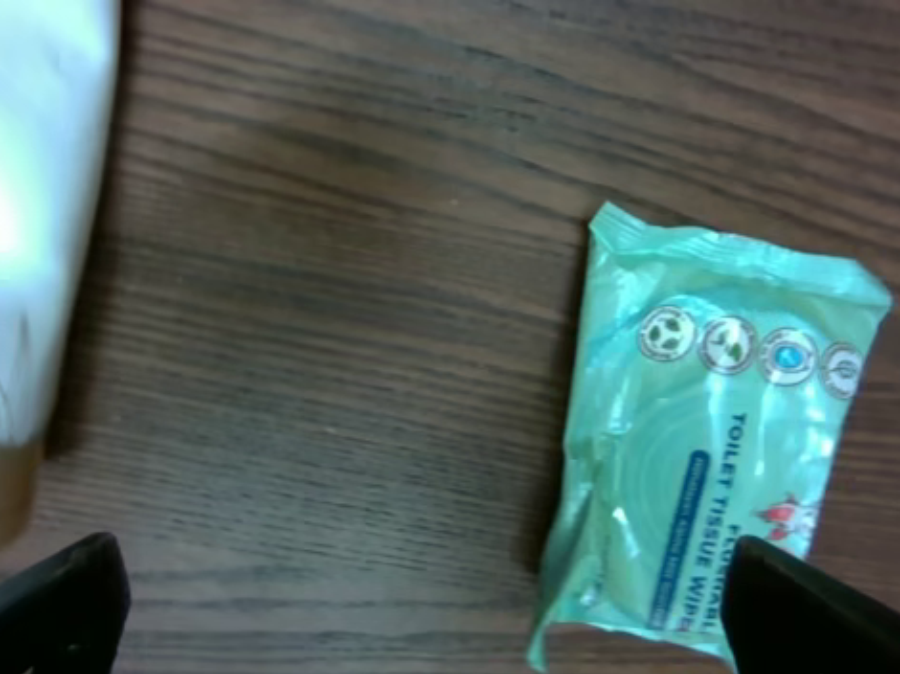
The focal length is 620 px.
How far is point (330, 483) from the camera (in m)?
0.182
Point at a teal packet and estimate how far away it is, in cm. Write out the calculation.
Location: (730, 318)
Opposite edges: (685, 645), (744, 238)
Size in pixels = √((744 - 685)² + (645 - 238)²) = 411 px
Physical size ≈ 11.0 cm
Distance from the camera = focal length × physical size / size in pixels = 620 × 11.0 / 411 = 16.6 cm
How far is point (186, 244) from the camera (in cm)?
16.2
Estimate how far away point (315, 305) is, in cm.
16.8
